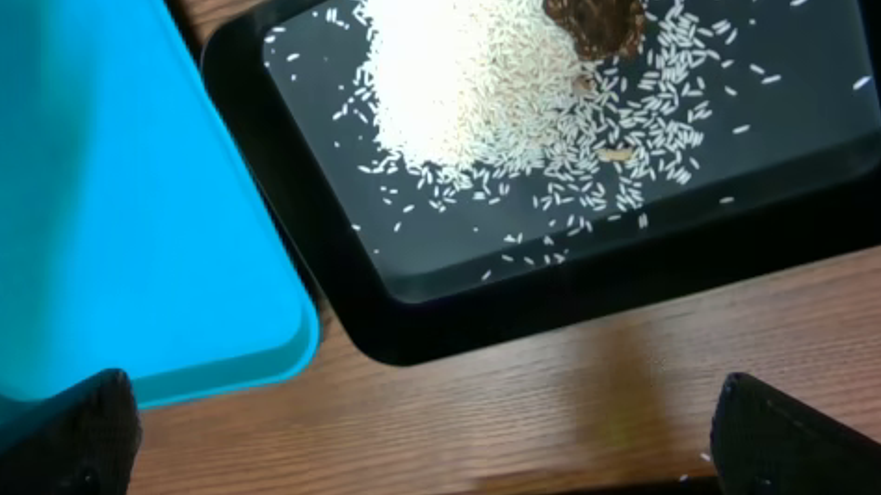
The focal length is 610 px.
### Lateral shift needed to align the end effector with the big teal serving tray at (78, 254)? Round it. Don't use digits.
left: twenty-one centimetres

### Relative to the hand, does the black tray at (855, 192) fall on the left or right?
right

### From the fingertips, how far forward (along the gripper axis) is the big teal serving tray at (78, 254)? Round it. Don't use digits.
twenty-four centimetres

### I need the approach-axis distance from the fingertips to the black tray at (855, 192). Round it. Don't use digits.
seventeen centimetres

